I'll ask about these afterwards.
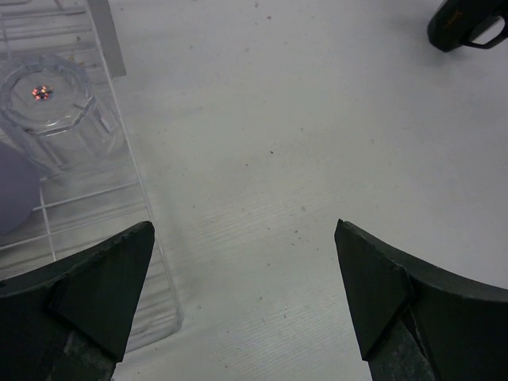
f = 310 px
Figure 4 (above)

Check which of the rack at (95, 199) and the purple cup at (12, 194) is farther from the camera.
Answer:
The rack.
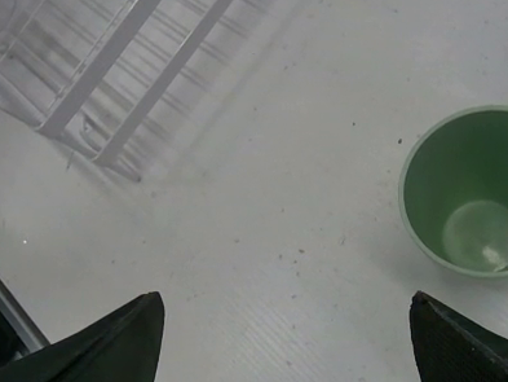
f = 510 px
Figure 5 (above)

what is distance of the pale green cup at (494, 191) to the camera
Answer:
292mm.
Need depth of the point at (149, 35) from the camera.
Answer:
464mm.
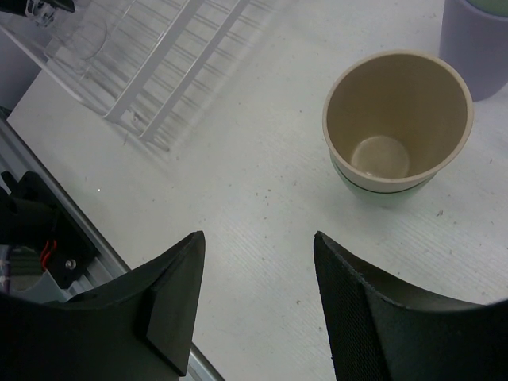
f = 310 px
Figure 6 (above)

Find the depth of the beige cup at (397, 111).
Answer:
229mm.
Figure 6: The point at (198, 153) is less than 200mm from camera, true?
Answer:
No.
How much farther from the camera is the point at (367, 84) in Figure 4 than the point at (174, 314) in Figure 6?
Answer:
347mm.
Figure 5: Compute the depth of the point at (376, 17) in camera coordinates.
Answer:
380mm.
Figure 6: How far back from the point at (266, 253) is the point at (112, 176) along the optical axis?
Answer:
97mm.
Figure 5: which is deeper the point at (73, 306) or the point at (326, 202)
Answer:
The point at (73, 306).
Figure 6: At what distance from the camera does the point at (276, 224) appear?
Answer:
340mm.
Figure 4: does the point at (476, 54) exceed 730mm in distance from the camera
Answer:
No.
